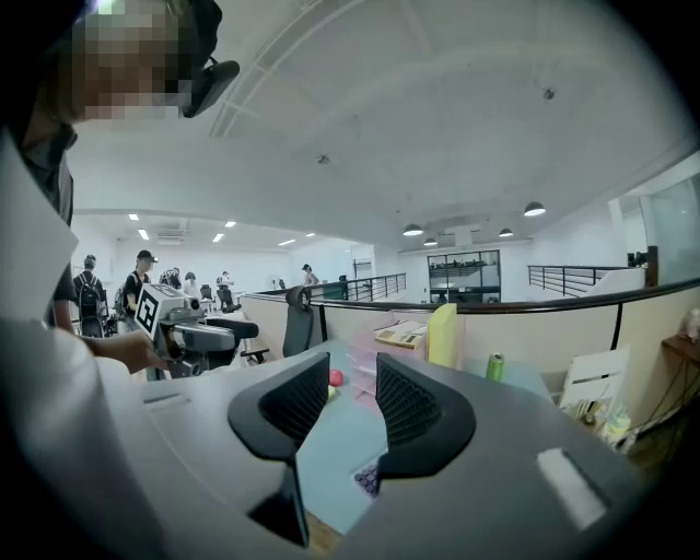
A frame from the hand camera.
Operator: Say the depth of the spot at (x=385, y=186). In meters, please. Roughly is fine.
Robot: 4.0 m
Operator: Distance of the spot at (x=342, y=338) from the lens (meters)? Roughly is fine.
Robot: 1.1 m
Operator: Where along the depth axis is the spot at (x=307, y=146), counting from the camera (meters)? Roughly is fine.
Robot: 2.5 m
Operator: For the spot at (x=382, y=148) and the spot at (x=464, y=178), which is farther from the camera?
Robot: the spot at (x=464, y=178)
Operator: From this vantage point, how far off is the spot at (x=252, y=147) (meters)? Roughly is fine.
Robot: 2.1 m
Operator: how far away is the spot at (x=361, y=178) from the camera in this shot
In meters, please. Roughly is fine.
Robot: 3.6 m
